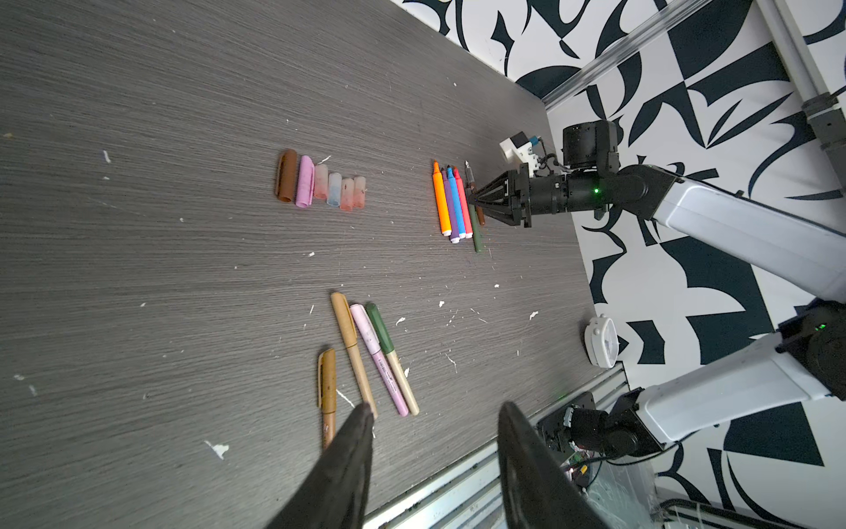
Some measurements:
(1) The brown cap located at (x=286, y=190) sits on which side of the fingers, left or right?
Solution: Left
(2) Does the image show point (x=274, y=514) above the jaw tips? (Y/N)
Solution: N
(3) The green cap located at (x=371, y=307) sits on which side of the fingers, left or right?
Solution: Left
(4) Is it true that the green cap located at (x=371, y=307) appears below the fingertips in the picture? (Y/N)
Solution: N
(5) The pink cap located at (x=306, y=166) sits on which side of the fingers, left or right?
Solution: Left
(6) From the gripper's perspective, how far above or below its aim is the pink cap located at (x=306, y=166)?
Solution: 1.7 centimetres up
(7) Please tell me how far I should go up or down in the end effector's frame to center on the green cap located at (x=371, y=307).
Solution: 12.6 centimetres down
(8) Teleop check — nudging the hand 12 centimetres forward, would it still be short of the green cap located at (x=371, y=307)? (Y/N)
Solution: Y
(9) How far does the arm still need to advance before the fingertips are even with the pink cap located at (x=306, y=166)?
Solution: 29.1 centimetres
